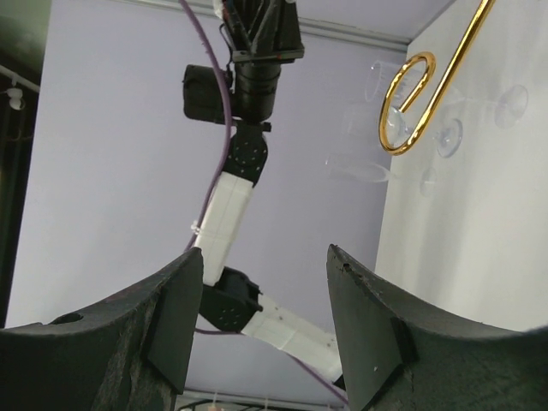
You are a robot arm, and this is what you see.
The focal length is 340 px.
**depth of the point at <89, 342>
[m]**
~0.054m

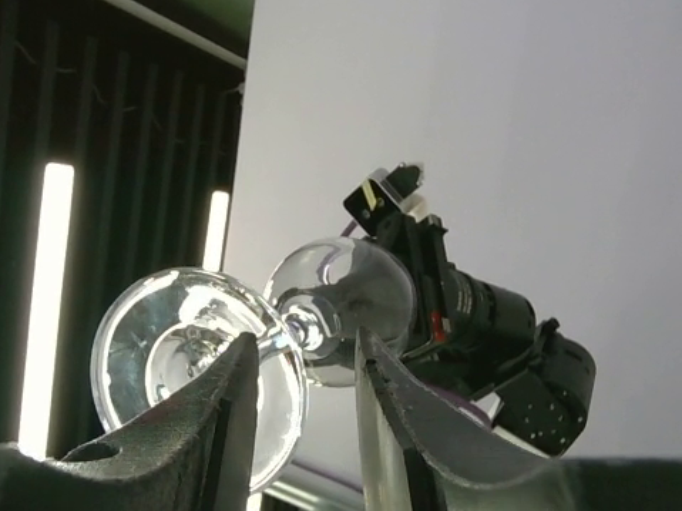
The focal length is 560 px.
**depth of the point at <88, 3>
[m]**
~1.791m

